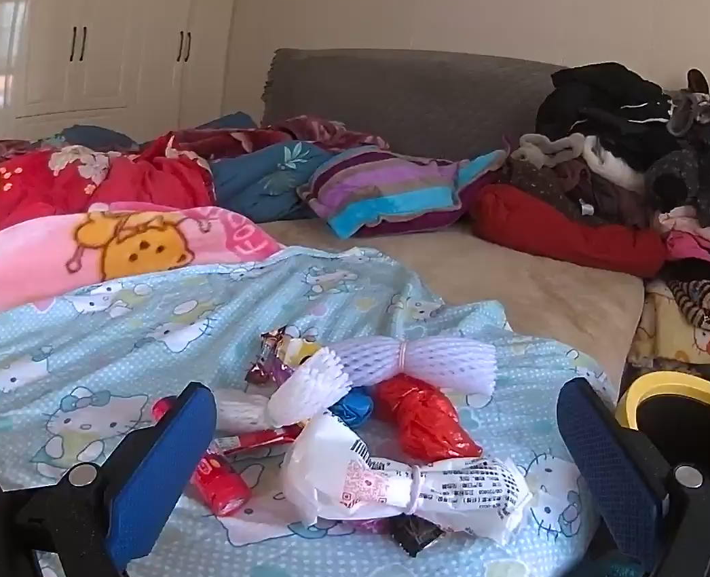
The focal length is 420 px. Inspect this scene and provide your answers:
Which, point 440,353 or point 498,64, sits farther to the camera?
point 498,64

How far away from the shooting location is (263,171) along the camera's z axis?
0.972 metres

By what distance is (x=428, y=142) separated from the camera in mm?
1700

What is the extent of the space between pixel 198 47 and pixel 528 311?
2940mm

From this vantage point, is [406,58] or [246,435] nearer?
[246,435]

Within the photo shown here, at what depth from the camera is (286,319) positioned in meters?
0.504

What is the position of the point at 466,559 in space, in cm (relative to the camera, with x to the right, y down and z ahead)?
(7.0, 18.0, 22.7)

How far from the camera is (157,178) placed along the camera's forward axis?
798mm

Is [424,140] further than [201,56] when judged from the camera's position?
No

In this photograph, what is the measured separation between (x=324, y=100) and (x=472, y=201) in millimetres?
1321

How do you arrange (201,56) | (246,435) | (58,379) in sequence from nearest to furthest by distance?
(246,435)
(58,379)
(201,56)

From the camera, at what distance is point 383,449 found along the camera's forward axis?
32.5 centimetres

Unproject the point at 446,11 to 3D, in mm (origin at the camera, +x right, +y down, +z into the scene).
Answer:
(436, -1369, 1706)

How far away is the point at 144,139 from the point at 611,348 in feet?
9.548

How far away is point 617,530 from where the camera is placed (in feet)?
0.218

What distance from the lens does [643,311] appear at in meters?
0.862

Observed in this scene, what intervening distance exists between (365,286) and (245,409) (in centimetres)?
33.6

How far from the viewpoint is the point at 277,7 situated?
2324 mm

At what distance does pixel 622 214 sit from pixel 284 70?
1.969 metres

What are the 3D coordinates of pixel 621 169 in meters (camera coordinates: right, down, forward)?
(0.703, -0.314, 0.913)

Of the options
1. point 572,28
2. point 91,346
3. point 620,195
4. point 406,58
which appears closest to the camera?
point 91,346

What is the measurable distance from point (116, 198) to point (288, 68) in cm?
181.6

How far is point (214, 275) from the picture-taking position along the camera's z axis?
0.599m
